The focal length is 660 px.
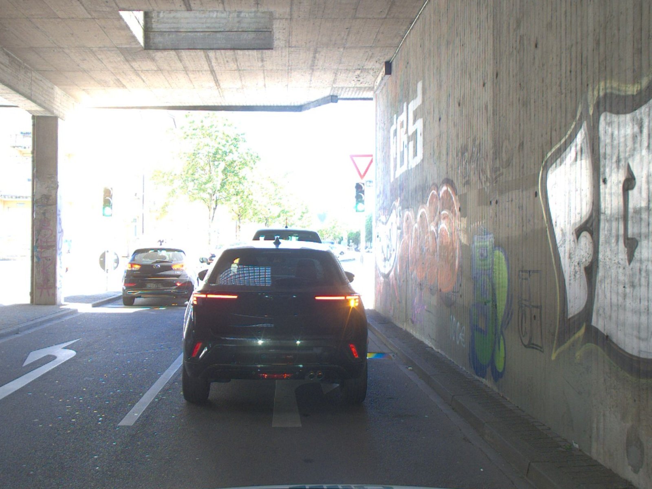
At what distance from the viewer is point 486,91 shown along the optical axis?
23.3ft

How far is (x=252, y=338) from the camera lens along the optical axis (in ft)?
18.7

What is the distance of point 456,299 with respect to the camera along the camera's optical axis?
8329mm

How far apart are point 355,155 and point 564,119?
13937mm

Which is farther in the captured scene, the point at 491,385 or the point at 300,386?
the point at 491,385

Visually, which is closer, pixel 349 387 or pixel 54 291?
pixel 349 387

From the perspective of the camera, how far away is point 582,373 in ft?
16.0

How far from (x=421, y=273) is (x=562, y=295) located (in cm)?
512

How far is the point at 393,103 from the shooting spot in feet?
42.1

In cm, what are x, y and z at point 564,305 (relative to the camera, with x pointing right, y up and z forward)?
(187, -46, 522)

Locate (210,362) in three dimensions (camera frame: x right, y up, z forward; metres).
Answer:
(-1.03, -1.00, 5.82)

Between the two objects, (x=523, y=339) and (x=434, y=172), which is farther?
(x=434, y=172)

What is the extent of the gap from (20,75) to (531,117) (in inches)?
394

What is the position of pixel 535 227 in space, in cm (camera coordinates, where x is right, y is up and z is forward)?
(181, 14, 574)

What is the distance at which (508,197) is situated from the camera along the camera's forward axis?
6.44 meters

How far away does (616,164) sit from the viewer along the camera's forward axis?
174 inches

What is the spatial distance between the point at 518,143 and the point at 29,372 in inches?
231

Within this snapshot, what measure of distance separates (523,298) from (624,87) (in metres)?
2.27

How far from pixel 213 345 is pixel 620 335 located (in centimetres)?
328

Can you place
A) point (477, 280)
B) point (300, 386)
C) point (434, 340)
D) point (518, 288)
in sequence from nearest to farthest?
point (300, 386), point (518, 288), point (477, 280), point (434, 340)

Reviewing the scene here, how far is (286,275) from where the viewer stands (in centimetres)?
585

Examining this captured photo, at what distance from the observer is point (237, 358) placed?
5.75m

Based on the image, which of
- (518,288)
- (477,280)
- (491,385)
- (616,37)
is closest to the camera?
(616,37)
